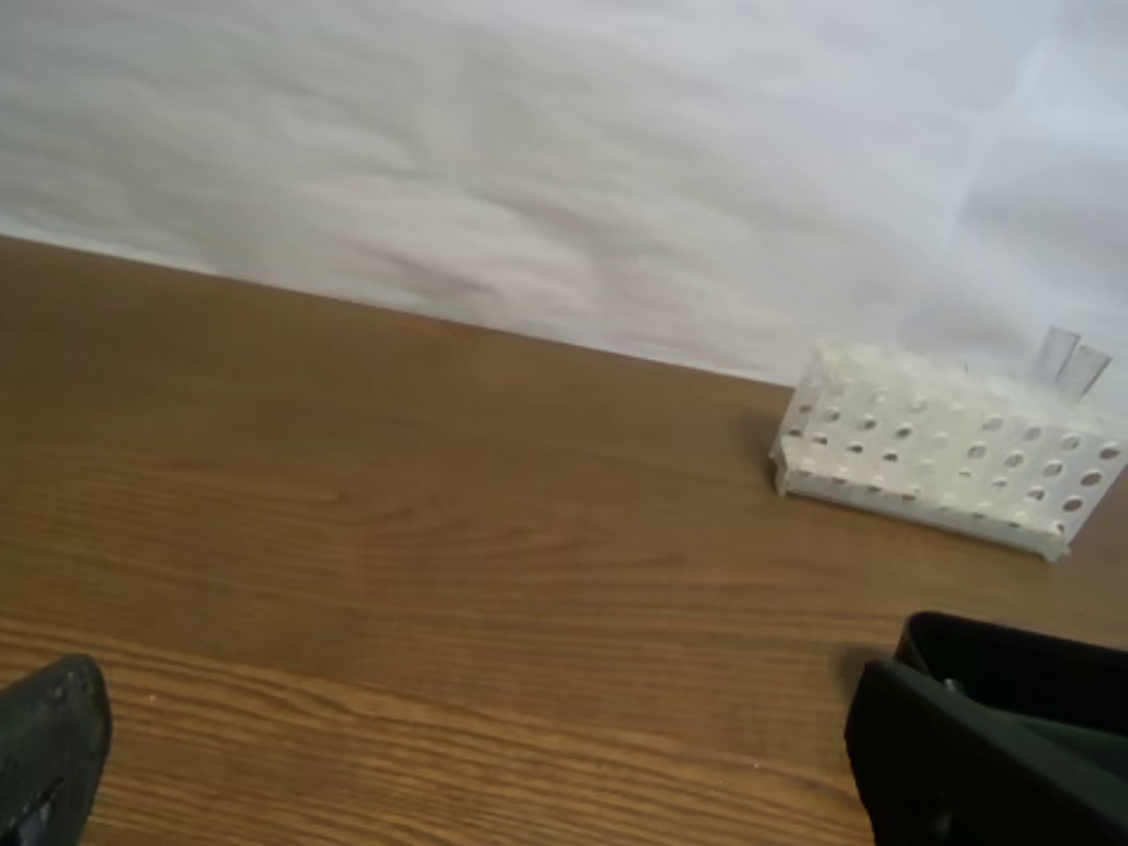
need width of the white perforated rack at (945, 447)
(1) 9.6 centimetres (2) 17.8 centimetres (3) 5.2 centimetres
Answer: (1) 9.6 centimetres
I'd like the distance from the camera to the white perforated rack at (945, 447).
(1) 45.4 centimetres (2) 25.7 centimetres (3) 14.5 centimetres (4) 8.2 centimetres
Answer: (1) 45.4 centimetres
